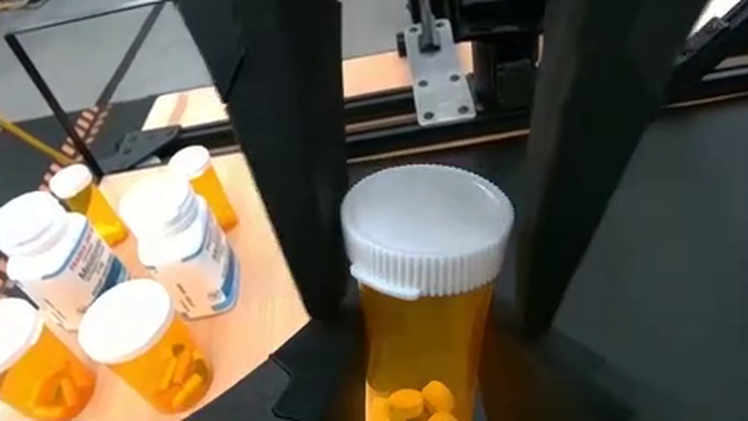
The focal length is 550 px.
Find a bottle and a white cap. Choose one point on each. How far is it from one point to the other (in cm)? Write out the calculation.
Bottle: at (64, 265), depth ≈ 31.3 cm
White cap: at (425, 213), depth ≈ 7.9 cm
Offset across the image ≈ 18.6 cm
Depth offset = 31.3 - 7.9 = 23.4 cm
Straight-line distance = sqrt(offset across the image^2 + depth offset^2) = sqrt(18.6^2 + 23.4^2) = 29.9 cm
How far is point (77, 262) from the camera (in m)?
0.321
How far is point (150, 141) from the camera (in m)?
0.534
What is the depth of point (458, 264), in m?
0.072
